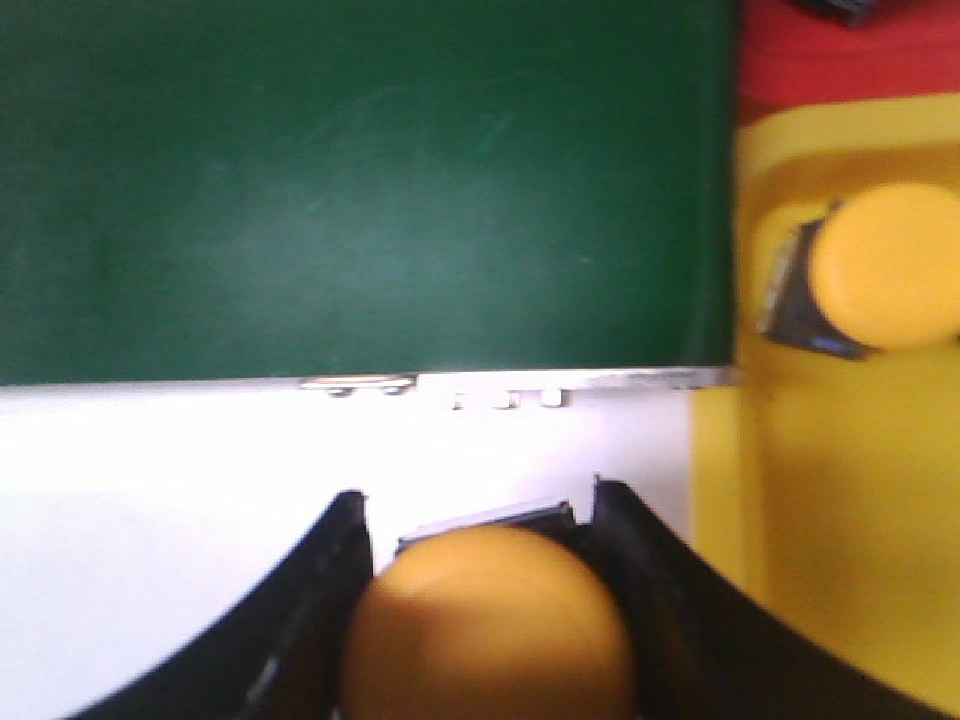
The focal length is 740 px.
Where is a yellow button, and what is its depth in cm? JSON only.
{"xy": [885, 258], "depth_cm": 16.5}
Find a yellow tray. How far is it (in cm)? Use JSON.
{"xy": [828, 458], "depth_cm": 23.7}
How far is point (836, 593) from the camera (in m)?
0.234
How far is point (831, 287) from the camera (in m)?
0.168
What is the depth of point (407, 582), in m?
0.092
